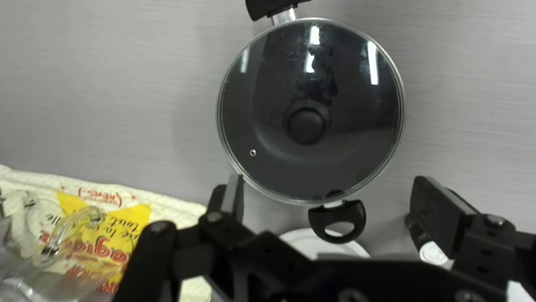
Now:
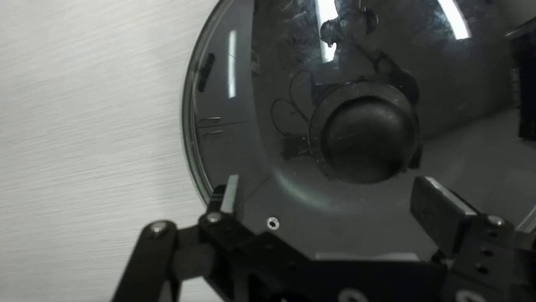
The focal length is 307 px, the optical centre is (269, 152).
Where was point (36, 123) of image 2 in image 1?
[96, 44]
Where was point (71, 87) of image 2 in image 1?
[133, 29]
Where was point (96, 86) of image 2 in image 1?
[153, 35]
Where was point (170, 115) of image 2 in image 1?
[200, 71]
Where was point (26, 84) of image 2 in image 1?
[97, 15]
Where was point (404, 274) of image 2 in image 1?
on the gripper
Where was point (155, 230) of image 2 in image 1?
on the gripper
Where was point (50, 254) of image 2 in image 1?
[77, 140]
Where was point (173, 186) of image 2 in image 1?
[188, 118]
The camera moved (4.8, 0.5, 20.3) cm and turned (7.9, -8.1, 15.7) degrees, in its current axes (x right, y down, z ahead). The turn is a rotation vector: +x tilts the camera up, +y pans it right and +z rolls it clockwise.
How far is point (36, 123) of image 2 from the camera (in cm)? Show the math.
In image 1: (96, 44)
Lens distortion: small
Without the rotation = (96, 44) rotated by (-7.9, 8.1, -15.7) degrees = (138, 135)
Parallax in x = 138 - 36 = 102 px
Pixels from centre = 138 - 269 = -131 px
Depth = (focal length · move right - pixels from centre · move ahead) / parallax = (307 · 4.8 - (-131) · 20.3) / 102 = (1473.6 - (-2659.3)) / 102 = 4132.9 / 102 = 40.5 cm
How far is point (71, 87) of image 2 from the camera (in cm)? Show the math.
In image 1: (133, 29)
Lens distortion: small
Without the rotation = (133, 29) rotated by (-7.9, 8.1, -15.7) degrees = (166, 112)
Parallax in x = 166 - 71 = 95 px
Pixels from centre = 166 - 269 = -103 px
Depth = (focal length · move right - pixels from centre · move ahead) / parallax = (307 · 4.8 - (-103) · 20.3) / 95 = (1473.6 - (-2090.9)) / 95 = 3564.5 / 95 = 37.5 cm
